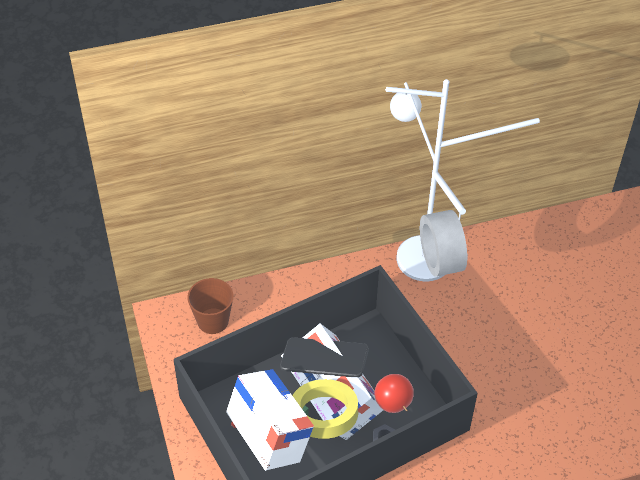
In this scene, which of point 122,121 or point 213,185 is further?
point 213,185

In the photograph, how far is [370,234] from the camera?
9.203 feet

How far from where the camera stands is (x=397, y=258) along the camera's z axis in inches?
87.42

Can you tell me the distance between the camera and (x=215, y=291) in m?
2.125

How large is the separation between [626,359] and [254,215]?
90.8 centimetres

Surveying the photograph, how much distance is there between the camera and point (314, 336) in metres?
2.009

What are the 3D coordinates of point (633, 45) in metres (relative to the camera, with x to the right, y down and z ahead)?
(0.679, -0.421, 2.564)

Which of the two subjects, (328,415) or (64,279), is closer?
(328,415)

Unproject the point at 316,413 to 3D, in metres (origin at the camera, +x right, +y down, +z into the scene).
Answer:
(-0.006, 0.296, 2.019)

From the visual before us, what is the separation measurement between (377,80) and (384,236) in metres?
0.522

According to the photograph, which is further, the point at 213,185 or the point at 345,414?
the point at 213,185

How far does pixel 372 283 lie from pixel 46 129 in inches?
71.99

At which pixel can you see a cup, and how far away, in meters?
[211, 304], 2.147 meters

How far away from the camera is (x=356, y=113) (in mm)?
2471

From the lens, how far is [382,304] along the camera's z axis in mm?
2121

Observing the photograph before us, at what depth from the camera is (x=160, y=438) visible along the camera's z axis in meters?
2.946

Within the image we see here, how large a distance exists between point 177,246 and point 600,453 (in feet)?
3.531

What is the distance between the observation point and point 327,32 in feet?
7.461
